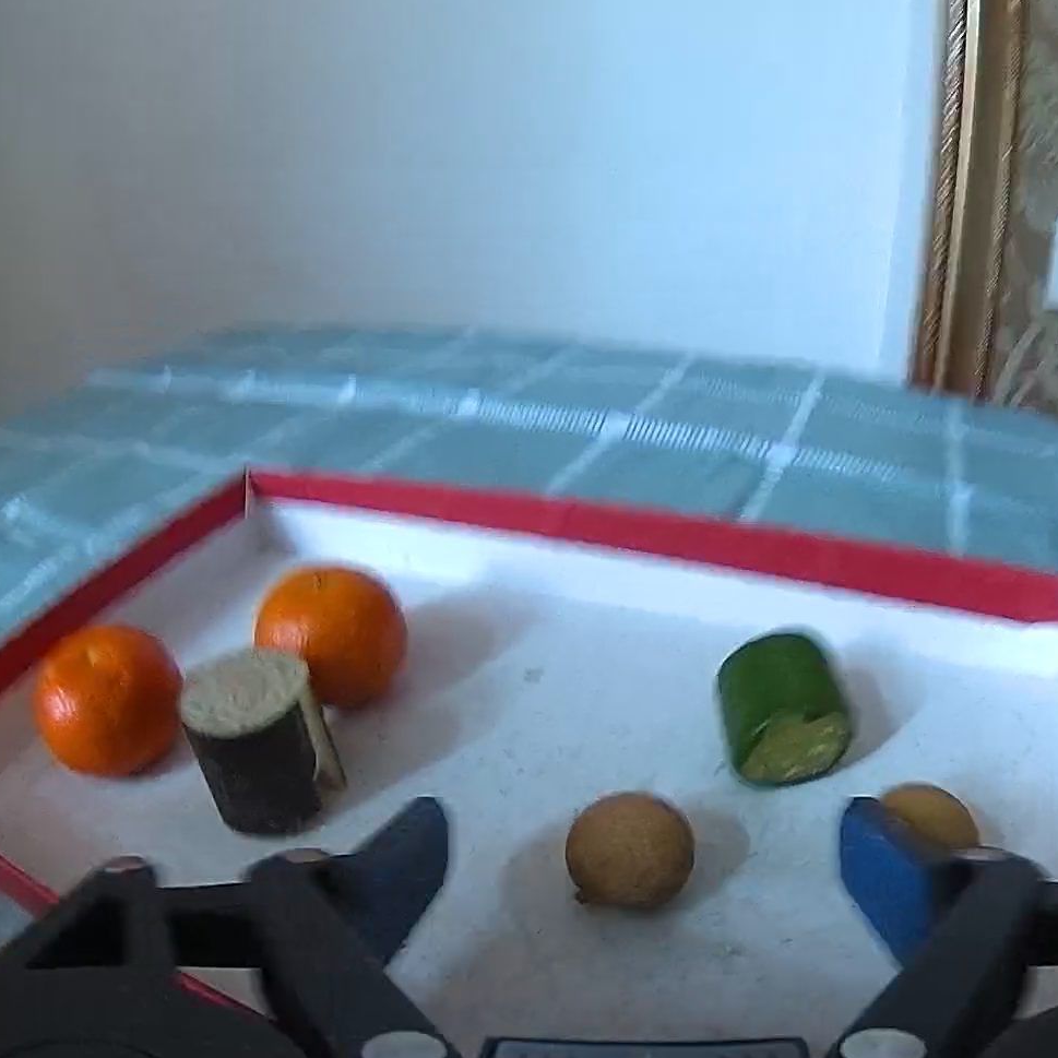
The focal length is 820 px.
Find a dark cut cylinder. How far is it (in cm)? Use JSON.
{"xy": [258, 755], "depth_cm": 16.8}
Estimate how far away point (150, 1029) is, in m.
0.052
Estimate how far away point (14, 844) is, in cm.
16.6
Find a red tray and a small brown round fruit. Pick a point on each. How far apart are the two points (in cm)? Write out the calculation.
Red tray: pixel (653, 532), depth ≈ 26.4 cm
Small brown round fruit: pixel (627, 851), depth ≈ 16.4 cm
Offset across the image ≈ 7.6 cm
Depth offset = 26.4 - 16.4 = 10.0 cm
Total distance = √(offset across the image² + depth offset²) = √(7.6² + 10.0²) = 12.6 cm
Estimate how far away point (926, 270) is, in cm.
66.6
